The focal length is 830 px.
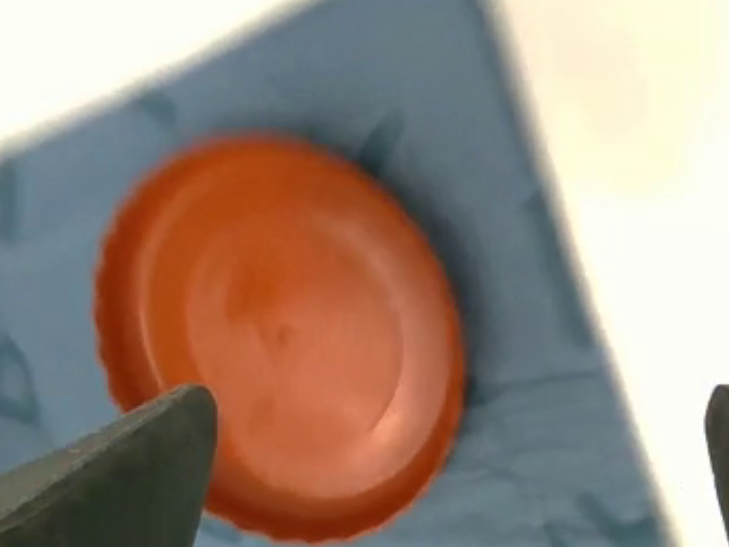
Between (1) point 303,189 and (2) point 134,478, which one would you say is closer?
(2) point 134,478

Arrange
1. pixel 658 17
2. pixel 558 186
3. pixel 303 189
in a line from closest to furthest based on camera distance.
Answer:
pixel 658 17, pixel 558 186, pixel 303 189

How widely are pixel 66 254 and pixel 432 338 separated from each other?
188 millimetres

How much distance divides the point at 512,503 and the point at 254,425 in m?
0.120

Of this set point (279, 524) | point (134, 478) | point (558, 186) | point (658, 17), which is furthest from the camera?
point (279, 524)

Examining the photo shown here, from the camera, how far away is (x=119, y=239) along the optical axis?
368 millimetres

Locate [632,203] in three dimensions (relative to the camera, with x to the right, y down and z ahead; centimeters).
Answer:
(9.4, -2.5, 28.2)

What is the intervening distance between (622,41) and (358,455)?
0.197 meters

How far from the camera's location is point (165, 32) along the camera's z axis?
0.357m

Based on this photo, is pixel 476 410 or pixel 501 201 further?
pixel 476 410

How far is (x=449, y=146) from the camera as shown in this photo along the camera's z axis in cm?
30.8

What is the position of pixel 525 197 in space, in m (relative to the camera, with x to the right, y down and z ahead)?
(0.059, -0.028, 0.299)

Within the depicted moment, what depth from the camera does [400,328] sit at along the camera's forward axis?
0.331 meters

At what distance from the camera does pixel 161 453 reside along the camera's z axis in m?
0.128

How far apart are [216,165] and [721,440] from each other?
0.254m

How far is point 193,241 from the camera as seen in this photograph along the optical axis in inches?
14.44

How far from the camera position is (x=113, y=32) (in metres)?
0.370

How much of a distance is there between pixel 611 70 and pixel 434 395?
14.1 centimetres

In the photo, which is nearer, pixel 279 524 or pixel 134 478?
pixel 134 478

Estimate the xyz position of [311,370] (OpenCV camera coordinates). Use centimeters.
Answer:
(-2.1, 4.1, 35.6)

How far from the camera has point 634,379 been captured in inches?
11.62

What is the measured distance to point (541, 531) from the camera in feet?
1.067

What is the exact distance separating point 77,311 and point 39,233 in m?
0.041
